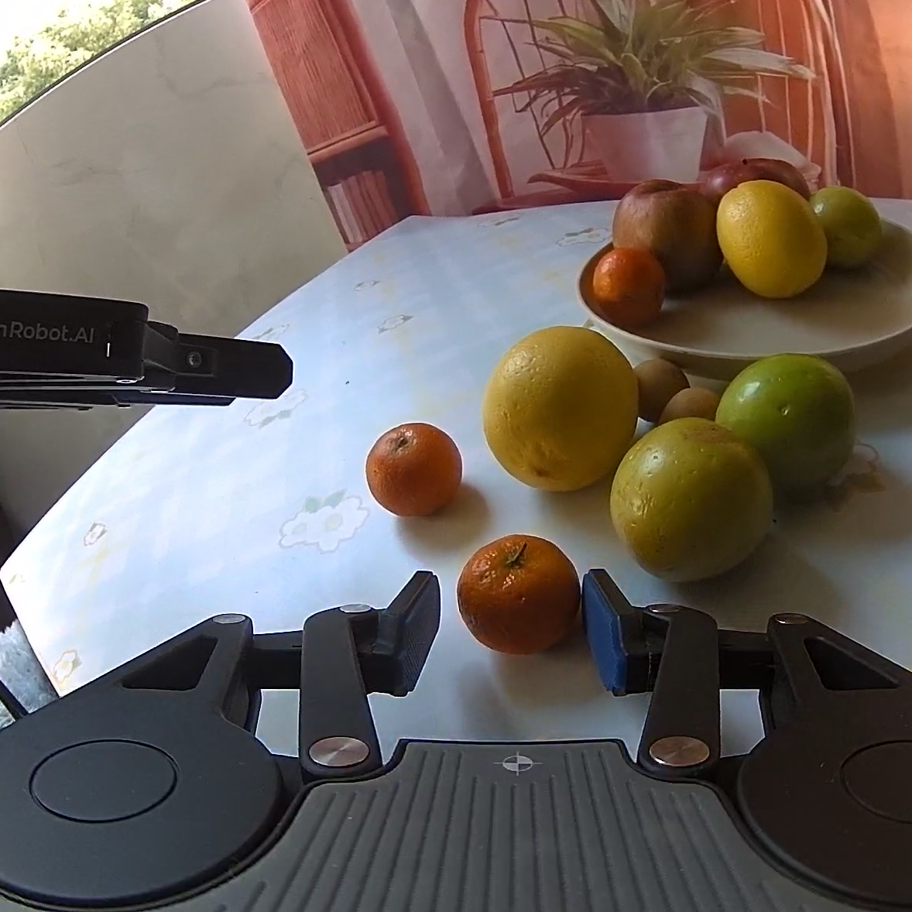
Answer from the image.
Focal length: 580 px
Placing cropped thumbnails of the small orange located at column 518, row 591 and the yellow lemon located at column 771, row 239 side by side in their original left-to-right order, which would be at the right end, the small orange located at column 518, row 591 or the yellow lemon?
the yellow lemon
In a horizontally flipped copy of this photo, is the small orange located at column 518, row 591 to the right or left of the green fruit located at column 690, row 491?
right
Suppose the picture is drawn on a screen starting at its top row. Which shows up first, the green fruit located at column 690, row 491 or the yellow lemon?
the yellow lemon
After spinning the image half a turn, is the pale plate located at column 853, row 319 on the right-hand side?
no
